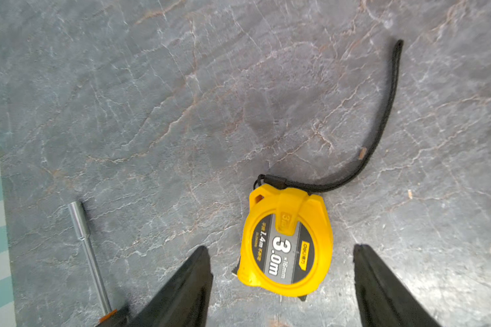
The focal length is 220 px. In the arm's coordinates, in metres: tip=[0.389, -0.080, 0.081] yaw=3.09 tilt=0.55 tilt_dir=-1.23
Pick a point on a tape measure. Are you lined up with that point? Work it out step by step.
Tape measure: pixel (287, 232)
Where the gripper would land: (294, 227)
Gap right in the picture ≈ -0.004 m
Gap up in the picture ≈ -0.003 m
Picture right, in the arm's axes = (cos(yaw), sin(yaw)) = (cos(3.09), sin(3.09)) = (-0.999, 0.052)
Picture up, in the arm's axes = (-sin(yaw), cos(yaw)) = (-0.052, -0.999)
Move = gap right * picture right + gap up * picture up = -0.004 * (-0.999, 0.052) + (-0.003) * (-0.052, -0.999) = (0.004, 0.003) m
Target = tip + move = (0.389, -0.080) + (0.004, 0.003) = (0.393, -0.077) m
Length of the move = sqrt(0.004^2 + 0.003^2) = 0.005 m
Lined up (within 0.02 m)? 0.005 < 0.02, so yes
